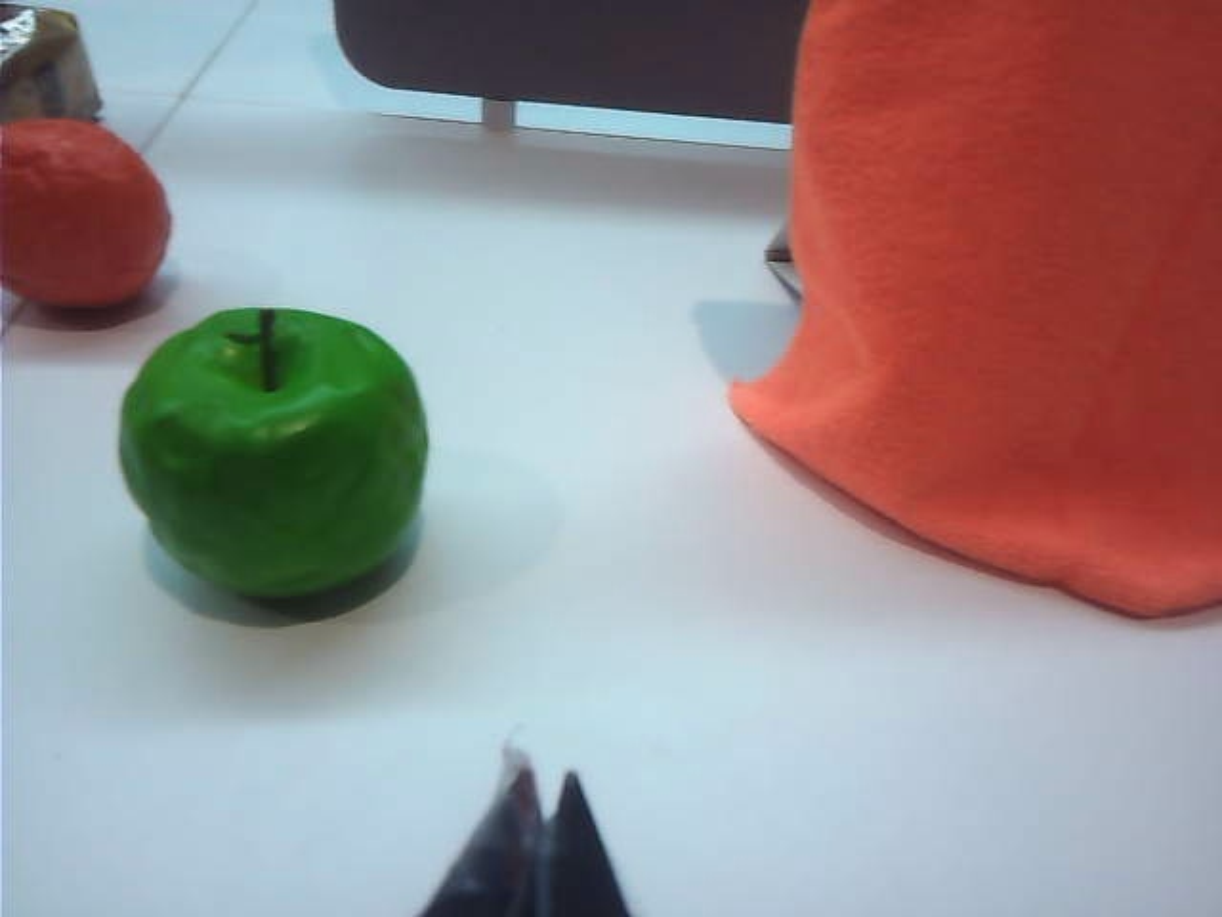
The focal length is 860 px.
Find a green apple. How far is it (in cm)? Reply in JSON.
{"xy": [273, 453], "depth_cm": 21.5}
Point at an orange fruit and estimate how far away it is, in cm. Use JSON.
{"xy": [77, 211], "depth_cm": 32.3}
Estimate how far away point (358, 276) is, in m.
0.414
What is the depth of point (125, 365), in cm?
33.8
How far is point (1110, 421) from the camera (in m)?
0.303
